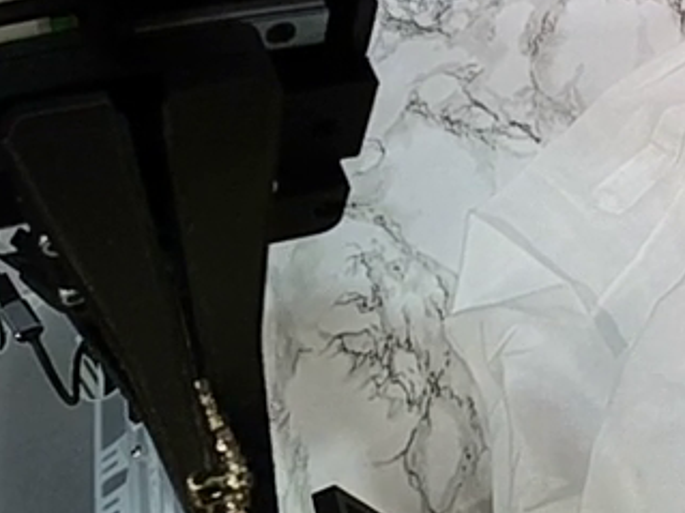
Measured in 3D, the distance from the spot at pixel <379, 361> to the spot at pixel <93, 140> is 296 mm.
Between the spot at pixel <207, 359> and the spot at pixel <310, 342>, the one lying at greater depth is the spot at pixel <310, 342>.
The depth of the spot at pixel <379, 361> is 390 mm.
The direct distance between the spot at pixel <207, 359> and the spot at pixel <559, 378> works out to 193 mm.
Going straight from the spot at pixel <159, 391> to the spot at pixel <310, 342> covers 328 mm.
